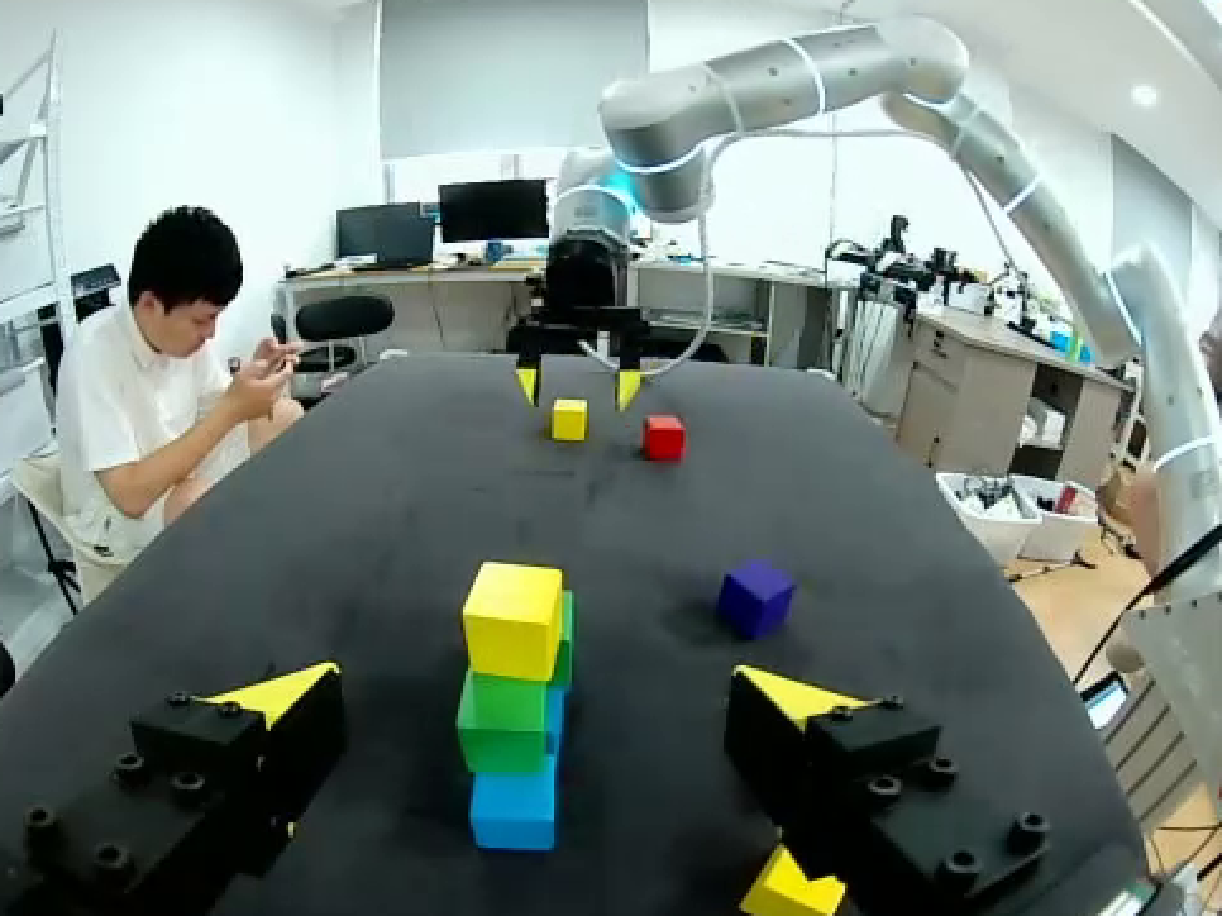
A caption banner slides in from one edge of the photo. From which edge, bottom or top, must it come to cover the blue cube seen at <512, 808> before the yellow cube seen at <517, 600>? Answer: Bottom
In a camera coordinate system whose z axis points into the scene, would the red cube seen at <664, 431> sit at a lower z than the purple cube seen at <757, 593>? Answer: No
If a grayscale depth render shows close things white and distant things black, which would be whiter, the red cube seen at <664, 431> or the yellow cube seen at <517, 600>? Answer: The yellow cube
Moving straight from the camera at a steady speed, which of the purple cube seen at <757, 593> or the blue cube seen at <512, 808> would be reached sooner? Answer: The blue cube
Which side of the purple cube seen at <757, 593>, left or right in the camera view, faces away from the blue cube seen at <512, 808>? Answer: Right
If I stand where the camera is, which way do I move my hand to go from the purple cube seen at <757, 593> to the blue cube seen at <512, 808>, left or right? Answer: Left
